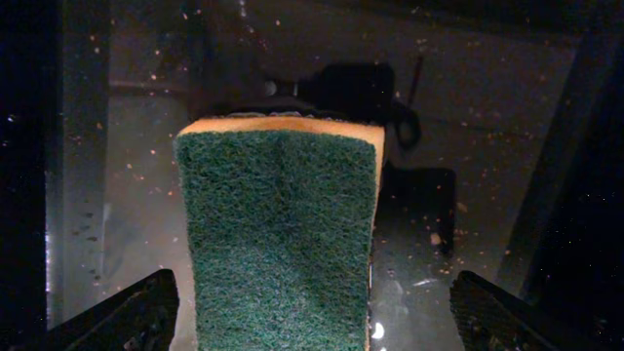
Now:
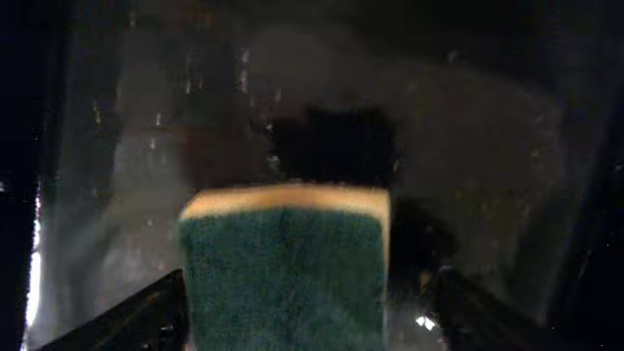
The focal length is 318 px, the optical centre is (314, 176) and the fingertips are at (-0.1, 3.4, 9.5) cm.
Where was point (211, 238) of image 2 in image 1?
[208, 151]
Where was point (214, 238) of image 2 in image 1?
[211, 151]
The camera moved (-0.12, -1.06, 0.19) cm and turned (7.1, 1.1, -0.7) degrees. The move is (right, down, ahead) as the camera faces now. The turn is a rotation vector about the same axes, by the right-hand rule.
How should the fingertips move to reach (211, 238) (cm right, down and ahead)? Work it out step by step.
Match in image 1: (208, 151)
Lens distortion: small
Without the rotation = (208, 151) rotated by (-7.1, -1.1, 0.7) degrees = (201, 189)
Parallax in y = 189 - 238 = -49 px
Pixels from centre = 189 - 176 = 13 px
Depth = (focal length · move down - pixels from centre · move ahead) / parallax = (318 · (-1.06) - 13 · 0.19) / (-49) = (-337.08 - 2.47) / (-49) = -339.55 / (-49) = 6.9 cm
Right of the camera = (x - centre x) · depth / focal length = (211 - 314) · 6.9 / 318 = -2.2 cm
Down from the camera = (y - centre y) · depth / focal length = (238 - 176) · 6.9 / 318 = 1.3 cm
From the fingertips = (right, down, depth) - fingertips = (-2.2, 1.3, 6.9) - (-0.1, 3.4, 9.5) = (-2.1, -2.1, -2.6) cm
Would the fingertips close on that exact spot? no
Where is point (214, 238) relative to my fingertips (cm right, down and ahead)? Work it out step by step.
Match in image 1: (211, 151)
Lens distortion: small
Without the rotation = (211, 151) rotated by (-7.1, -1.1, 0.7) degrees = (205, 189)
Parallax in y = 189 - 238 = -49 px
Pixels from centre = 189 - 176 = 13 px
Depth = (focal length · move down - pixels from centre · move ahead) / parallax = (318 · (-1.06) - 13 · 0.19) / (-49) = (-337.08 - 2.47) / (-49) = -339.55 / (-49) = 6.9 cm
Right of the camera = (x - centre x) · depth / focal length = (214 - 314) · 6.9 / 318 = -2.2 cm
Down from the camera = (y - centre y) · depth / focal length = (238 - 176) · 6.9 / 318 = 1.3 cm
From the fingertips = (right, down, depth) - fingertips = (-2.2, 1.3, 6.9) - (-0.1, 3.4, 9.5) = (-2.1, -2.1, -2.6) cm
Would the fingertips close on that exact spot? no
